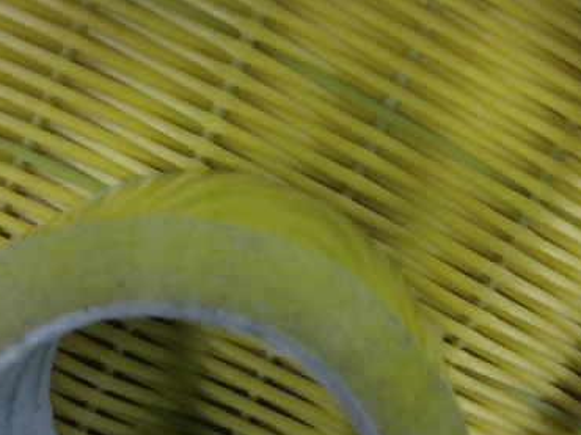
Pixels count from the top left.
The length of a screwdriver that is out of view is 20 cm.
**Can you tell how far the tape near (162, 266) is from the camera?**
12.1cm

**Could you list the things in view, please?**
A roll of tape and a woven surface.

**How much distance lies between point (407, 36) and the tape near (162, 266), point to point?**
7.6cm

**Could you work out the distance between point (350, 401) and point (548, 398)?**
7.7cm

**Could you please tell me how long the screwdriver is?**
20 cm.

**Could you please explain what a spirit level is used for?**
A spirit level is used to check whether a surface is perfectly horizontal or vertical.

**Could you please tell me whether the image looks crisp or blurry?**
The image looks somewhat blurry and soft.

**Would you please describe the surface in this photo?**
It is a woven surface made of thin yellow strands with a few greenish ones.

